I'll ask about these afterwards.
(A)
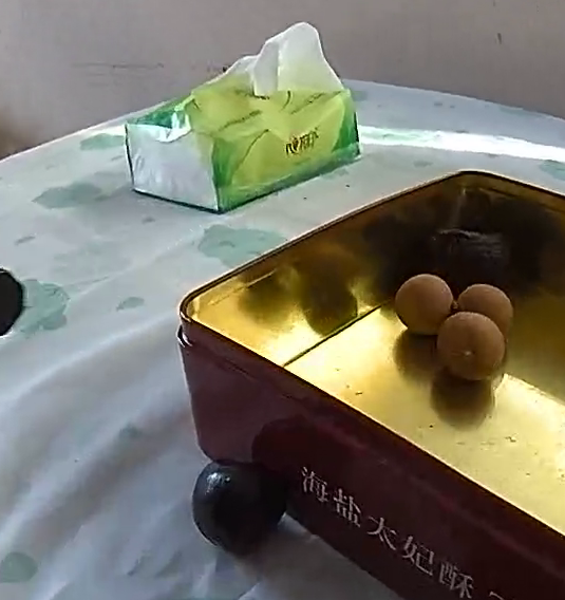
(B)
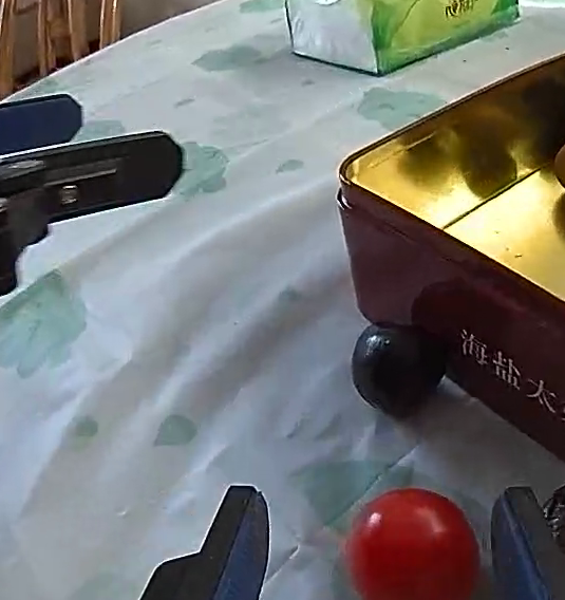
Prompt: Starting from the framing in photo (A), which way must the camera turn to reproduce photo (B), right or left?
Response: left

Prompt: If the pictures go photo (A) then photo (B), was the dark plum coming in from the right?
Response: no

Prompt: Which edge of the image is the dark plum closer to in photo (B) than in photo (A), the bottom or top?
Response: top

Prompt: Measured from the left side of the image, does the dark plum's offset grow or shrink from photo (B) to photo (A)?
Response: shrink

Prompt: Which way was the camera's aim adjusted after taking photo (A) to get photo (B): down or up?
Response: down

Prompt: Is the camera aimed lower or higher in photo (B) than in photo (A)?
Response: lower

